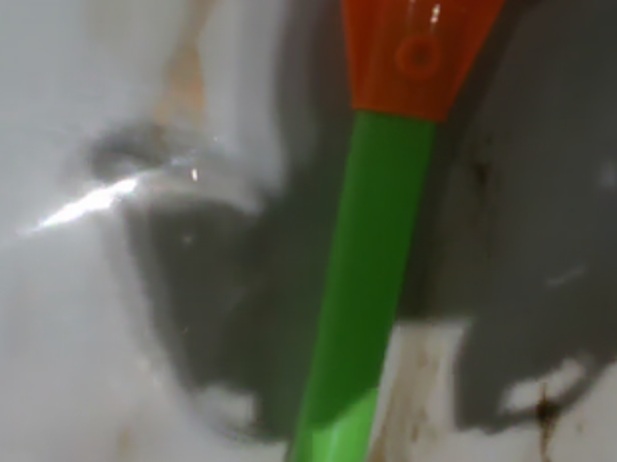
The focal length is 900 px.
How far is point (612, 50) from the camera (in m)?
0.23
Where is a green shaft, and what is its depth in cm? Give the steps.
Position in the image: (391, 140)
Opposite edges: (320, 325), (386, 339)
Apparent size = sqrt((386 - 320)**2 + (339 - 325)**2) = 67 px
True size ~ 1.7 cm
Distance = focal length * true size / apparent size = 900 * 1.7 / 67 = 22.8 cm
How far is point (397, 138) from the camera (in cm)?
20.9
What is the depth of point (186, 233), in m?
0.24
